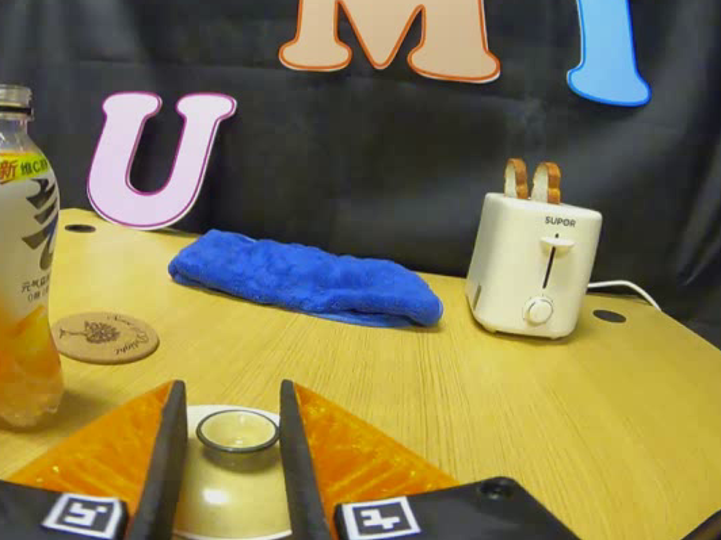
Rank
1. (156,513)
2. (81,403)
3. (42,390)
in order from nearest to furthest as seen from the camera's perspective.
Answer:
1. (156,513)
2. (42,390)
3. (81,403)

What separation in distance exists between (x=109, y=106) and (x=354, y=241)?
55.8cm

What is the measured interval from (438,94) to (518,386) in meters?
0.514

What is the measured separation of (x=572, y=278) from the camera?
449 millimetres

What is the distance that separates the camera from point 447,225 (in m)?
0.714

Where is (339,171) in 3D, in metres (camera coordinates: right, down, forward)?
(-0.032, -0.185, 0.707)

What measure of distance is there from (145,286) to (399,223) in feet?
1.383

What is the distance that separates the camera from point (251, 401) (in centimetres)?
28.7

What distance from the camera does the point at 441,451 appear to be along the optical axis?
0.856ft

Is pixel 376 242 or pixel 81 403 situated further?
pixel 376 242

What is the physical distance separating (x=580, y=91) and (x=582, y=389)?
53.3cm

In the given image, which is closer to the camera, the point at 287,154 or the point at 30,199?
the point at 30,199

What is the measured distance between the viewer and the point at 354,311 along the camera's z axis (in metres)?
0.495

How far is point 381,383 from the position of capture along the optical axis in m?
0.347

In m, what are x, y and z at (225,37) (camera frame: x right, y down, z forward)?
(-0.222, -0.468, 0.644)

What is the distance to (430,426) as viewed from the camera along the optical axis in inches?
11.40

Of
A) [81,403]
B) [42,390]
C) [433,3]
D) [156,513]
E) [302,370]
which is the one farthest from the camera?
[433,3]

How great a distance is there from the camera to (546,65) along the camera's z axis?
0.610 meters

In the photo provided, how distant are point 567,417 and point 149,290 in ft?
1.480

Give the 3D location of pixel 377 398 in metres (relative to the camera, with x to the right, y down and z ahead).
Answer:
(0.017, 0.111, 0.322)

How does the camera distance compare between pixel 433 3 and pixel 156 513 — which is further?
pixel 433 3

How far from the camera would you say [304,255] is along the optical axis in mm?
571

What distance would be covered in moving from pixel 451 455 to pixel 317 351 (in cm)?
17.5
